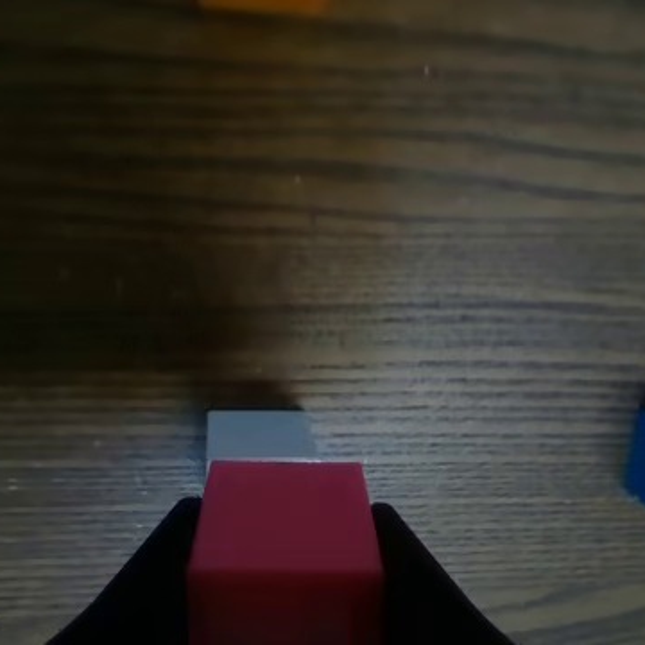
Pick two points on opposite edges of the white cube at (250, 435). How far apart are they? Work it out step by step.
True size ≈ 2.6 cm
Edge pixels: (206, 436), (312, 434)
Apparent size = √((312 − 206)² + (436 − 434)²) = 106 px
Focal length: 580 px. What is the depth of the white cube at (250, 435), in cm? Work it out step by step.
Distance from the camera = focal length × true size ÷ apparent size = 580 × 2.6 ÷ 106 = 14.2 cm
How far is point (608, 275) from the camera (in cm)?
15.2
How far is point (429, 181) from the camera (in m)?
0.142
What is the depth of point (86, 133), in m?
0.131
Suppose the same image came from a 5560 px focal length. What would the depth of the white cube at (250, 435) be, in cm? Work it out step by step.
Distance from the camera = focal length × true size ÷ apparent size = 5560 × 2.6 ÷ 106 = 136.4 cm
